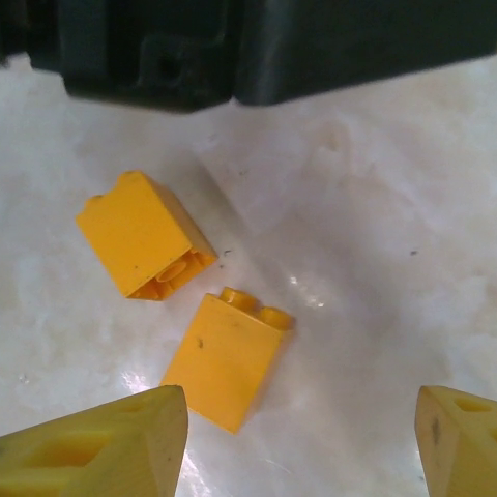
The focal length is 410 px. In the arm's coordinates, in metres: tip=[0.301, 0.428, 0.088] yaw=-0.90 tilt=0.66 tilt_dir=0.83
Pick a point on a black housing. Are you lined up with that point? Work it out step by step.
Black housing: at (258, 41)
Spot straight below the gripper: (322, 375)
Gap right in the image ≈ 0.001 m
Gap up in the image ≈ 0.049 m
Image right, in the arm's axes = (cos(yaw), sin(yaw)) = (cos(-0.90), sin(-0.90)) = (0.622, -0.783)
Image up, in the arm's axes = (-sin(yaw), cos(yaw)) = (0.783, 0.622)
Move = gap right × image right + gap up × image up = 0.001 × (0.622, -0.783) + 0.049 × (0.783, 0.622) = (0.039, 0.030) m
New position = tip + move = (0.301, 0.428) + (0.039, 0.030) = (0.340, 0.458) m
Distance to move = √(0.039² + 0.030²) = 0.049 m
Lined up (within 0.02 m)? 0.049 ≥ 0.02, so no
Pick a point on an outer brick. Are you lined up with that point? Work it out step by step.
Outer brick: at (143, 233)
Spot straight below the gripper: (322, 375)
Gap right in the image ≈ -0.064 m
Gap up in the image ≈ 0.053 m
Image right, in the arm's axes = (cos(yaw), sin(yaw)) = (cos(-0.90), sin(-0.90)) = (0.622, -0.783)
Image up, in the arm's axes = (-sin(yaw), cos(yaw)) = (0.783, 0.622)
Move = gap right × image right + gap up × image up = -0.064 × (0.622, -0.783) + 0.053 × (0.783, 0.622) = (0.002, 0.083) m
New position = tip + move = (0.301, 0.428) + (0.002, 0.083) = (0.303, 0.511) m
Distance to move = √(0.002² + 0.083²) = 0.083 m
Lined up (within 0.02 m)? 0.083 ≥ 0.02, so no
